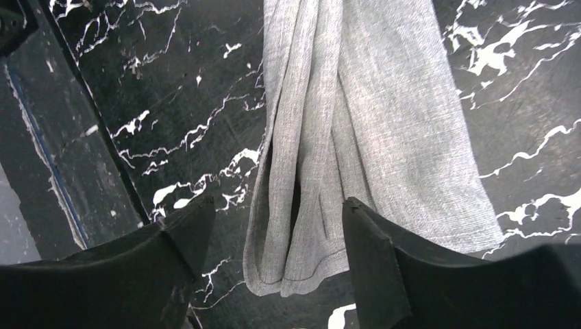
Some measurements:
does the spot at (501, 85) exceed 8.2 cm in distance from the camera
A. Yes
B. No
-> A
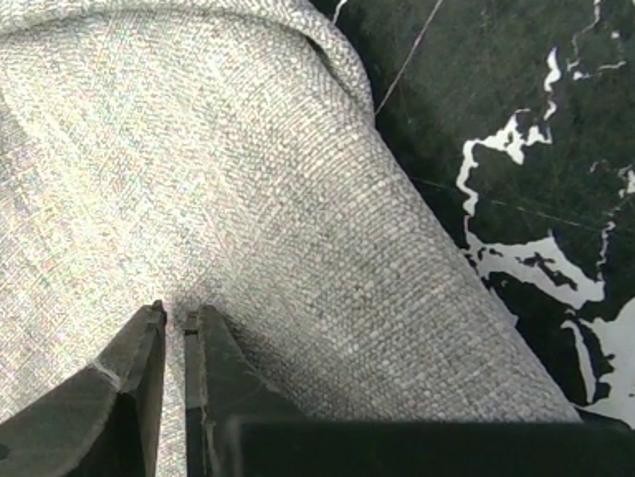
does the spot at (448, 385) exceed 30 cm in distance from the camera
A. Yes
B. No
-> B
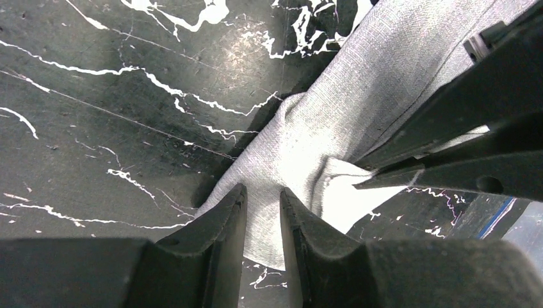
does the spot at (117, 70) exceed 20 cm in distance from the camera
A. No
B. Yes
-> A
